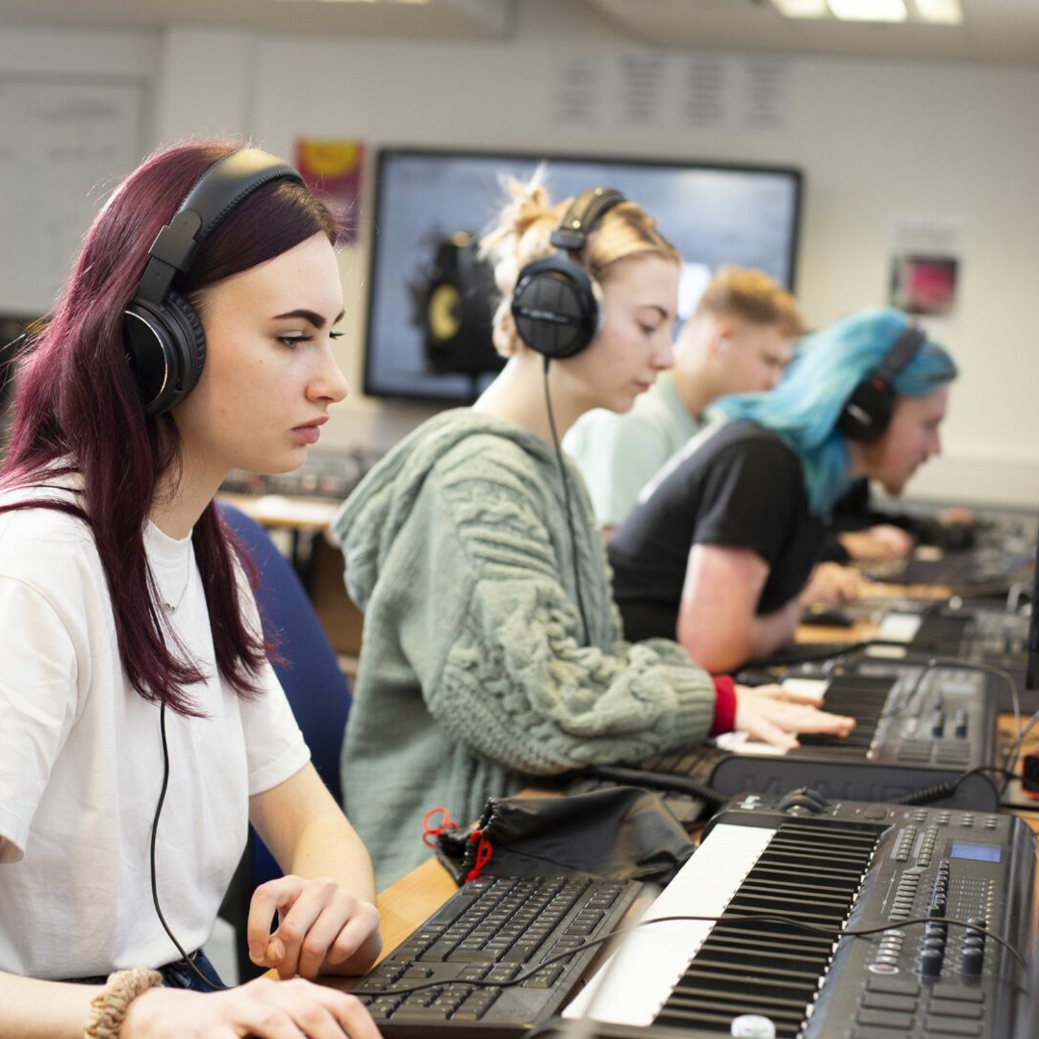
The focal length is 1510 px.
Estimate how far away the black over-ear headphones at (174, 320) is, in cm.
97.2
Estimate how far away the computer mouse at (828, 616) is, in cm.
262.5
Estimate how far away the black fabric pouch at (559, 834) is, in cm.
113.5
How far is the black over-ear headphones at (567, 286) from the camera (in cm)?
164.1
